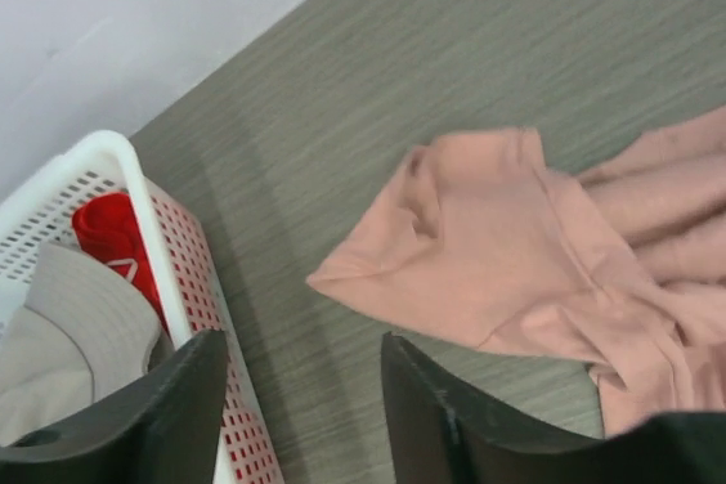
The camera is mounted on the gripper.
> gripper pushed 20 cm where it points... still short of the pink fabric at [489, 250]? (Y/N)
N
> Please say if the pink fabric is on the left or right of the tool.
Right
